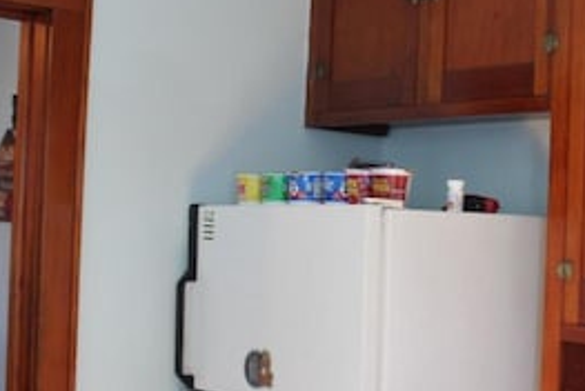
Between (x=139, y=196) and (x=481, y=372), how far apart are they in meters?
1.00

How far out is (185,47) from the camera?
10.4 ft

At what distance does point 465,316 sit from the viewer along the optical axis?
2689 millimetres

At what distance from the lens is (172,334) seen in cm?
312

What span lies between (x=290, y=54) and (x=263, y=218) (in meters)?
0.72

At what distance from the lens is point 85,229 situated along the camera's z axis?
300 cm

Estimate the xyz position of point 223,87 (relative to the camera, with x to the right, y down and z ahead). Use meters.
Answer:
(-0.19, -0.29, 3.24)

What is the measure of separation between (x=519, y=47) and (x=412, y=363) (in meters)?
0.80

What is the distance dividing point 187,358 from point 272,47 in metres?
0.91

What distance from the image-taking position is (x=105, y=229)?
3023 millimetres

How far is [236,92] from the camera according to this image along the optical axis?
327cm

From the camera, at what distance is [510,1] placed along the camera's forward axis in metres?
2.81

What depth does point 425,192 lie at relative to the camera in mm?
3396

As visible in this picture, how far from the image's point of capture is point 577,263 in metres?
2.59

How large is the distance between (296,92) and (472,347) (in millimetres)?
1041

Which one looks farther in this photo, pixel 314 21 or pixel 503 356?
pixel 314 21

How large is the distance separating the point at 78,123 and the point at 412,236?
92cm

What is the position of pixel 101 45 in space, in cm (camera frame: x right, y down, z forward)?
(-48, -38, 303)

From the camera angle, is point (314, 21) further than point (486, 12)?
Yes

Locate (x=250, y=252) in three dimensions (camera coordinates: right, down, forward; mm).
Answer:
(-101, 138, 2872)
